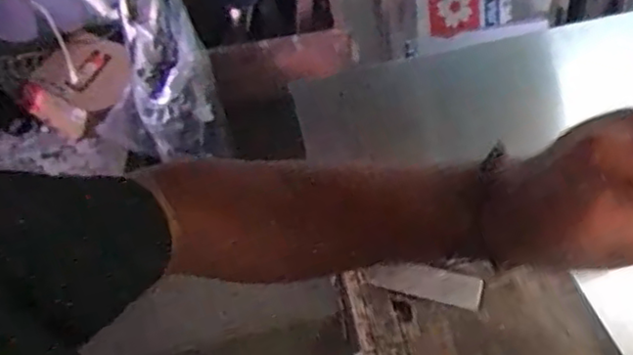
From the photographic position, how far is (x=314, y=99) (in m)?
1.021

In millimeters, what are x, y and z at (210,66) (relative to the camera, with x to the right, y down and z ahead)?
(-226, -236, 1408)

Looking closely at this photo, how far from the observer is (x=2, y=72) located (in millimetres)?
1891

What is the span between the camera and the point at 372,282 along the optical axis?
2.652ft

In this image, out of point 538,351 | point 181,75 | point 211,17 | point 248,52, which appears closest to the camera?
point 538,351

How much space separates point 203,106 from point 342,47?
1.051ft

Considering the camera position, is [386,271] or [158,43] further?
[158,43]

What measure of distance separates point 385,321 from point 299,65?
0.774m

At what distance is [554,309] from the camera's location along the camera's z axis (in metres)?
0.787

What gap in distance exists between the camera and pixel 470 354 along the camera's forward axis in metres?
0.756

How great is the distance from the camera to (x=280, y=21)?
1748 mm

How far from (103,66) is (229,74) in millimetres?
457

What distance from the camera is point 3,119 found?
2.011m

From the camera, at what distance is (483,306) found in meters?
0.786

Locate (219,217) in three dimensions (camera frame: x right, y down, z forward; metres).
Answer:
(-0.061, 0.025, 0.419)

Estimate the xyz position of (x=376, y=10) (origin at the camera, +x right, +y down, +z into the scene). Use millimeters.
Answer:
(153, -430, 1692)

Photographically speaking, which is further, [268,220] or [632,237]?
[268,220]

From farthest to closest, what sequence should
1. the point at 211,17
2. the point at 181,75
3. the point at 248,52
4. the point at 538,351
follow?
the point at 211,17
the point at 248,52
the point at 181,75
the point at 538,351

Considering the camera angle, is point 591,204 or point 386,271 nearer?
point 591,204

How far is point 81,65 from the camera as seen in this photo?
5.632 ft

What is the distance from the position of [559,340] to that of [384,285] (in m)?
0.211

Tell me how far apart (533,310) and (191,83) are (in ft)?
2.617

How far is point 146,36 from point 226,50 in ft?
0.553
